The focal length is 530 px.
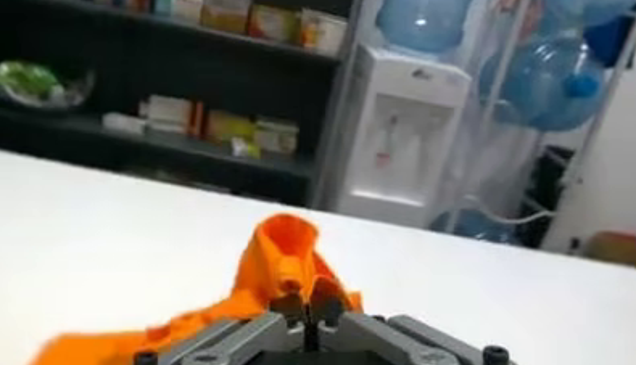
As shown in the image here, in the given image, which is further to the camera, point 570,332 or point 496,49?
point 496,49

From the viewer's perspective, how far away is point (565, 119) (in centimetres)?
157.0

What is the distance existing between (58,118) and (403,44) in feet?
3.645

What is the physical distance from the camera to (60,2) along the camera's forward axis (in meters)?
1.502

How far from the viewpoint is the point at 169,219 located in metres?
0.549

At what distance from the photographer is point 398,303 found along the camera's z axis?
19.83 inches

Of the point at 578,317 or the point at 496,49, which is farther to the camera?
the point at 496,49

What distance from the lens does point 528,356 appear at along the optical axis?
47.3cm

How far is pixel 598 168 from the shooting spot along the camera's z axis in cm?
210.7

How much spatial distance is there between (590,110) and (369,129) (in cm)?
61.3

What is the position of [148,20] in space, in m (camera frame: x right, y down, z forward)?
(-0.506, -0.485, 1.537)

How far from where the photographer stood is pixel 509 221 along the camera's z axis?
1.972m

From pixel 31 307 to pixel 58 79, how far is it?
1.628 metres

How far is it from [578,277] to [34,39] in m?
1.808

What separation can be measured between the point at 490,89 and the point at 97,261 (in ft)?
4.969

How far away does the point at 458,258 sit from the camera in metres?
0.620

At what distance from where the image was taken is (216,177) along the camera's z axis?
1.876 meters

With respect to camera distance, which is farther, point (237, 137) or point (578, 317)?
point (237, 137)

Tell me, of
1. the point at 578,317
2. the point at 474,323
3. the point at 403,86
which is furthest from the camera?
the point at 403,86

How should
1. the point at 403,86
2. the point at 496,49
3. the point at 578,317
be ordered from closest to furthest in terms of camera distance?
the point at 578,317
the point at 403,86
the point at 496,49

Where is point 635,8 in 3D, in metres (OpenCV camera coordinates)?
(0.901, -0.496, 1.561)

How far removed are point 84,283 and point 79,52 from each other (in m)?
1.606

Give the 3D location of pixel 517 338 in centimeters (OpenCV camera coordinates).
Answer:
(18.1, 14.2, 49.6)
